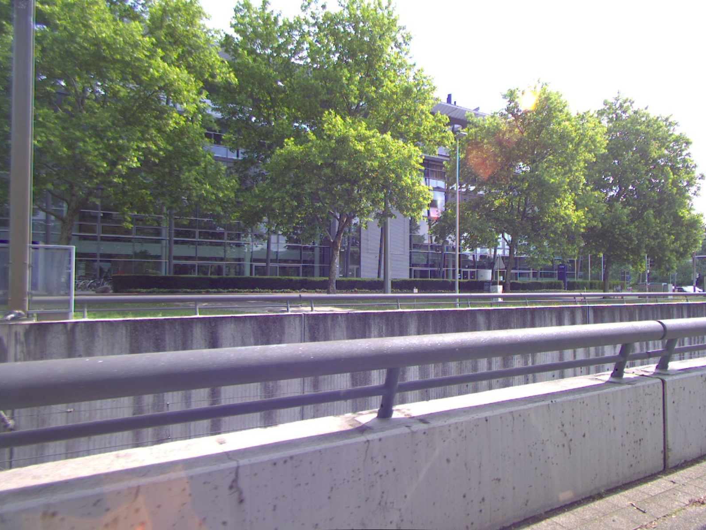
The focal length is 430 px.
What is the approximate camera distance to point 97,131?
175cm

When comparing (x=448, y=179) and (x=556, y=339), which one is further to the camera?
(x=448, y=179)

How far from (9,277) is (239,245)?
24.4m

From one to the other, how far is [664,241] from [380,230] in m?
27.1

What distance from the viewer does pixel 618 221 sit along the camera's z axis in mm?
32401

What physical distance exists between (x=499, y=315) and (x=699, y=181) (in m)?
31.8

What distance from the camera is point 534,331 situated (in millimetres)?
13372

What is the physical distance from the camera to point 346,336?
34.5 ft

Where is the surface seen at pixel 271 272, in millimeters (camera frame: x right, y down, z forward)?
(-6108, 561, 33064)

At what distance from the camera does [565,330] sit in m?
14.0

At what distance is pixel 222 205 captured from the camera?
63.0 feet

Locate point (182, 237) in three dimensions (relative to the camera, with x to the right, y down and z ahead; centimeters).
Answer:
(-1591, -244, 4184)

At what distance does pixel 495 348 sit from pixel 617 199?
3370 centimetres

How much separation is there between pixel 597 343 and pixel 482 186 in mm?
17226

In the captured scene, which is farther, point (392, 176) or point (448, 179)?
point (448, 179)

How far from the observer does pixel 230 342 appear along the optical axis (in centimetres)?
929

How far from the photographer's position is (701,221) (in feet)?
114

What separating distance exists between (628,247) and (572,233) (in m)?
4.35

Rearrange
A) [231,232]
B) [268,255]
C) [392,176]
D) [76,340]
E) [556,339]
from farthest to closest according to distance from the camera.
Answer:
[268,255] > [231,232] > [392,176] > [556,339] > [76,340]

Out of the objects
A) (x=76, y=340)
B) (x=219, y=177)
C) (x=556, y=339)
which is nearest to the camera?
(x=76, y=340)

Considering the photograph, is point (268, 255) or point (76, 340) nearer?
point (76, 340)

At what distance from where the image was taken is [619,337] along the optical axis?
15.3m

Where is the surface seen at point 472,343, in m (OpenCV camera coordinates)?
(3.42, 2.16, 12.21)
